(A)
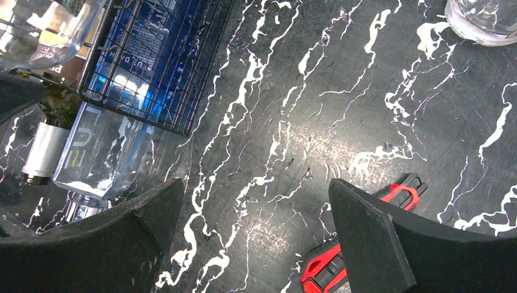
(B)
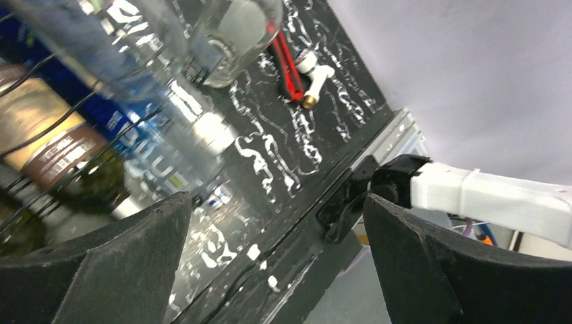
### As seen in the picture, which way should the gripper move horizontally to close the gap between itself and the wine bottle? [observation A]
Left.

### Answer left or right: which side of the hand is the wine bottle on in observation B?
Left.

